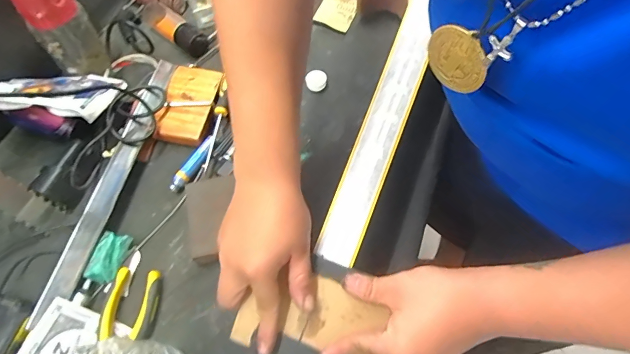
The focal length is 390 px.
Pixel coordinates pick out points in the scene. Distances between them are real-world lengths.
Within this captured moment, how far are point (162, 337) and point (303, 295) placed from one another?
0.573 feet

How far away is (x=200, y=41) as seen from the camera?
2.027ft

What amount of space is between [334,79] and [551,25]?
1.440 ft

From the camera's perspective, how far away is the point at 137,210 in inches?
19.94

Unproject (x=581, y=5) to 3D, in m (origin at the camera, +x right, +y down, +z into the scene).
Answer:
(0.116, -0.075, 0.170)

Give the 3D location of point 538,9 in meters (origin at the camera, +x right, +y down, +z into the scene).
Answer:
(0.106, -0.080, 0.186)

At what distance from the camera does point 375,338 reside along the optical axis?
0.346 metres

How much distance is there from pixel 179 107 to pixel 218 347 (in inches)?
12.77

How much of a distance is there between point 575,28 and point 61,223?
0.554 meters

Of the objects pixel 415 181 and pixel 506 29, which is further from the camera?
pixel 415 181

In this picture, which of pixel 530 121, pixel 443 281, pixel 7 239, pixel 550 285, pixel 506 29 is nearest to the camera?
pixel 506 29

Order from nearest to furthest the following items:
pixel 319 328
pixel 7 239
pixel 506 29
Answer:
pixel 506 29
pixel 319 328
pixel 7 239

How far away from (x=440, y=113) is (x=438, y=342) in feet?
1.138

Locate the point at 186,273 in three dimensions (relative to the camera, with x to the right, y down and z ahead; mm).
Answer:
(-154, 116, 469)

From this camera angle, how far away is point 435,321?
12.93 inches

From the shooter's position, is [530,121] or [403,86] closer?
[530,121]

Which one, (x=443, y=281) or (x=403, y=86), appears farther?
(x=403, y=86)

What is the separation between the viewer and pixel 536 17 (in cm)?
18.9

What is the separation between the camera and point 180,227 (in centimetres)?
50.2

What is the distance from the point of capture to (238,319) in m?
0.402

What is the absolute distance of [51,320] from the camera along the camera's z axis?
411 millimetres

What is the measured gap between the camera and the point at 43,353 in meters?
0.400

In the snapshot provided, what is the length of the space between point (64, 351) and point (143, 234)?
14.3cm
